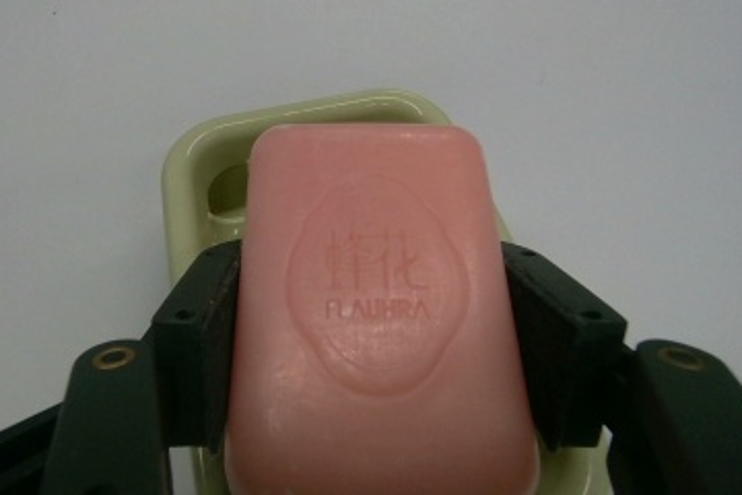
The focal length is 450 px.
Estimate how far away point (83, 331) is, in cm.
13.4
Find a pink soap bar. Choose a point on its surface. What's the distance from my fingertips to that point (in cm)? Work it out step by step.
Where the fingertips would meet: at (355, 277), depth ≈ 11.4 cm
Pink soap bar: at (380, 407), depth ≈ 6.7 cm
Ahead = object depth - fingertip depth = 6.7 - 11.4 = -4.7 cm
Right of the fingertips ≈ 0.0 cm
Down from the fingertips ≈ 1.6 cm
Distance = √(ahead² + right² + down²) = √((-4.7)² + 0.0² + 1.6²) = 5.0 cm
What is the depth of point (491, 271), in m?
0.078
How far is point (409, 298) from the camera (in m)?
0.073
